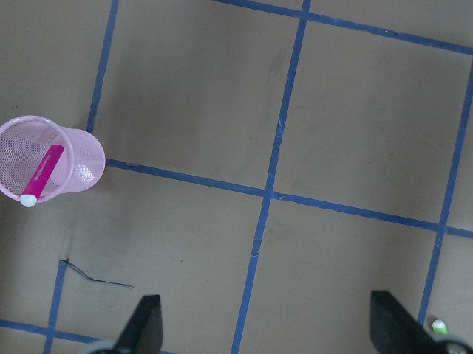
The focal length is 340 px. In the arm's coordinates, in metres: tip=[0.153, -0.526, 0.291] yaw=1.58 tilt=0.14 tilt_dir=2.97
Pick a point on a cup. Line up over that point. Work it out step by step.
Cup: at (74, 158)
Where the gripper would land: (244, 229)
Offset right in the image ≈ -0.175 m
Offset up in the image ≈ 0.088 m
Image right, in the arm's axes = (cos(yaw), sin(yaw)) = (cos(1.58), sin(1.58)) = (-0.009, 1.000)
Image up, in the arm's axes = (-sin(yaw), cos(yaw)) = (-1.000, -0.009)
Move = offset right × image right + offset up × image up = -0.175 × (-0.009, 1.000) + 0.088 × (-1.000, -0.009) = (-0.086, -0.176) m
Goal = tip + move = (0.153, -0.526) + (-0.086, -0.176) = (0.067, -0.702) m
Length of the move = √((-0.086)² + (-0.176)²) = 0.196 m
Already lined up (within 0.02 m)? 0.196 ≥ 0.02, so no
